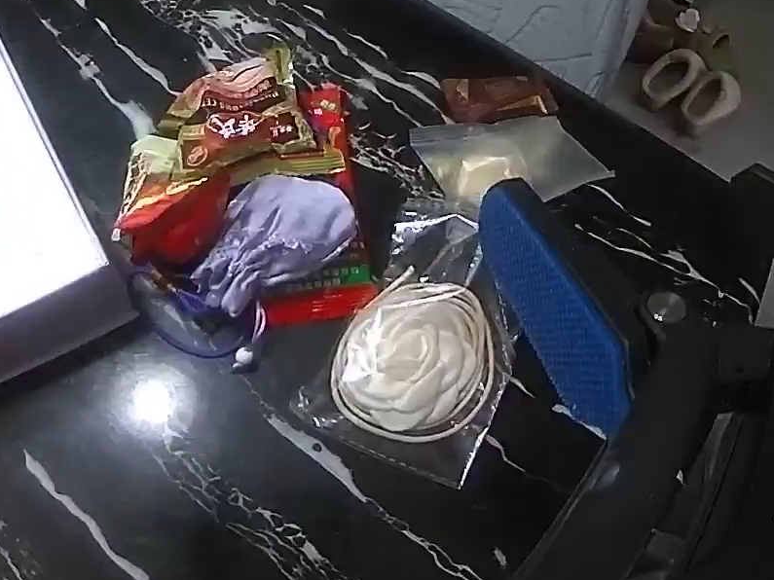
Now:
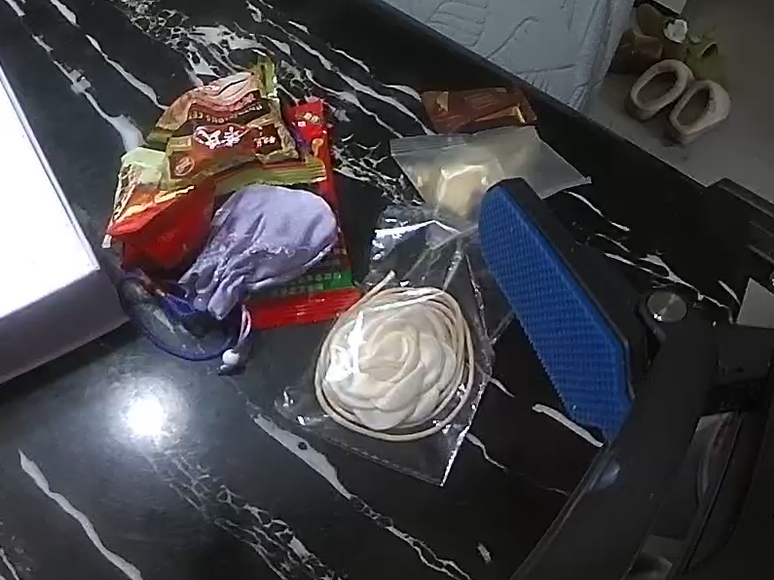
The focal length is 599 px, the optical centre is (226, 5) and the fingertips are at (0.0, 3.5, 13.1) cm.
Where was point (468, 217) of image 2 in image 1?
[478, 214]
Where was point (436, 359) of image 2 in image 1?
[456, 358]
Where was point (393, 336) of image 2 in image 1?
[412, 334]
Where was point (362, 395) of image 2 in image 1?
[379, 395]
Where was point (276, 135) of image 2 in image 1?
[293, 124]
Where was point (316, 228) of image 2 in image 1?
[334, 221]
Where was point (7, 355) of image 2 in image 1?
[10, 353]
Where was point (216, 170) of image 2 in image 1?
[230, 160]
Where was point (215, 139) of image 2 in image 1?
[229, 128]
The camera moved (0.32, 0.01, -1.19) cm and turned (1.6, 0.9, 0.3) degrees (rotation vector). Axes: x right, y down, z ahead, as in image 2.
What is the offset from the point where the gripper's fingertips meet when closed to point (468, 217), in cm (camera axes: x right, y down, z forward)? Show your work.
Match in image 1: (478, 214)
Lens distortion: too large to triangulate
Depth ≈ 27.8 cm
Right of the camera ≈ 12.5 cm
Down from the camera ≈ 11.0 cm
Offset = (right, down, depth) - fingertips = (12.5, 11.0, 27.8) - (0.0, 3.5, 13.1) = (12.5, 7.5, 14.7) cm
Would closing now pinch that exact spot? no
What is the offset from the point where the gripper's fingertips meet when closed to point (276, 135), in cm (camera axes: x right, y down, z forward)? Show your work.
Match in image 1: (293, 124)
Lens distortion: small
With the camera's turn undone = (293, 124) rotated by (-1.6, -0.9, -0.3) degrees = (285, 141)
Disparity in x = 285 - 276 = 9 px, too small to triangulate
Depth ≈ 28.2 cm
Right of the camera ≈ 2.4 cm
Down from the camera ≈ 6.3 cm
Offset = (right, down, depth) - fingertips = (2.4, 6.3, 28.2) - (0.0, 3.5, 13.1) = (2.4, 2.8, 15.1) cm
Would closing now pinch that exact spot? no
